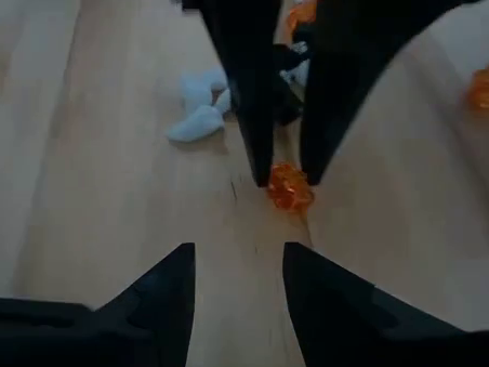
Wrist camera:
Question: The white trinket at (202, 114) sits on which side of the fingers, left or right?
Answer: To bring the tool in line with the white trinket at (202, 114), nudge it left.

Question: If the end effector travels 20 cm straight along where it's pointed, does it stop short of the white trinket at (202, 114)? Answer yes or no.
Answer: No.

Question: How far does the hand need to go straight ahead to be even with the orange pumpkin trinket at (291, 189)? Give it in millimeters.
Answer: Moving straight along its axis, the tool tip reaches the level of the orange pumpkin trinket at (291, 189) after 44 mm.

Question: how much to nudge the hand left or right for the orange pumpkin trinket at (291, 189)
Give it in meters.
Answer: Measured sideways from the fingers, the position of the orange pumpkin trinket at (291, 189) is 0.026 m right.

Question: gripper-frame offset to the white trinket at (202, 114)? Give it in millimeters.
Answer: The TCP reaches the white trinket at (202, 114) after a tool-frame translation of 11 mm left, 30 mm up and 96 mm forward.

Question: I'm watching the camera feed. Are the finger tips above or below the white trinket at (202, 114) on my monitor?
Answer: The finger tips appear below the white trinket at (202, 114) in the photo.

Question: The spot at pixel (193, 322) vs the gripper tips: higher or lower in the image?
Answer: In the image, the spot at pixel (193, 322) appears lower than the gripper tips.

